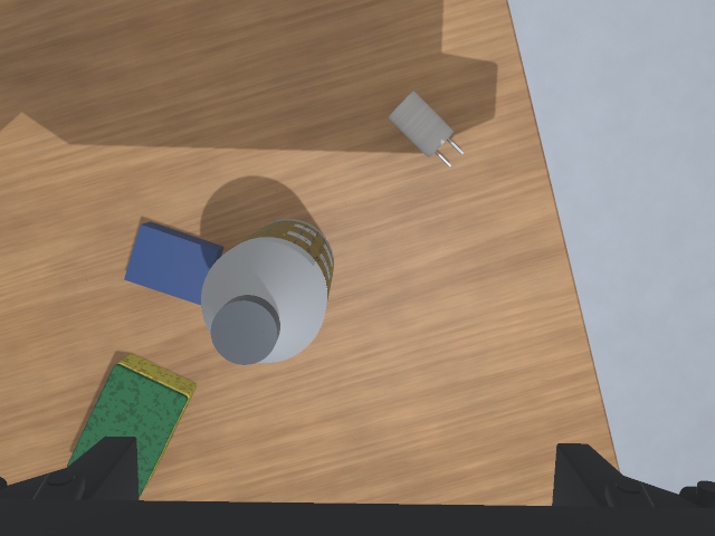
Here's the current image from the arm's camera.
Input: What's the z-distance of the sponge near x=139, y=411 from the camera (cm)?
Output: 48.8 cm
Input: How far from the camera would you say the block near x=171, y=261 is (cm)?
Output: 48.1 cm
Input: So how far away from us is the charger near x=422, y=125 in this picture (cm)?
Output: 47.1 cm
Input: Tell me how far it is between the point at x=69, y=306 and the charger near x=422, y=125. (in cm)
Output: 30.3 cm
